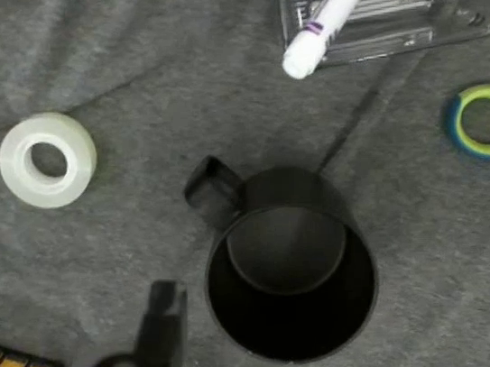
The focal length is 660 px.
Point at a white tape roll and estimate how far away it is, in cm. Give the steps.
Position in the image: (54, 129)
Endpoints: (14, 194), (82, 126)
Size in the image = sqrt((82 - 14)**2 + (194 - 126)**2) = 96 px
Physical size ~ 5.8 cm
Distance = focal length * physical size / size in the image = 660 * 5.8 / 96 = 39.9 cm
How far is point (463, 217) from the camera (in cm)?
42.1
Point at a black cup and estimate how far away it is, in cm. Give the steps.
Position in the image: (291, 273)
Endpoints: (266, 171), (309, 360)
Size in the image = sqrt((309 - 266)**2 + (360 - 171)**2) = 194 px
Physical size ~ 11.0 cm
Distance = focal length * physical size / size in the image = 660 * 11.0 / 194 = 37.4 cm
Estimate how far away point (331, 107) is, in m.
0.40
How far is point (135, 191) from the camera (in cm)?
41.4
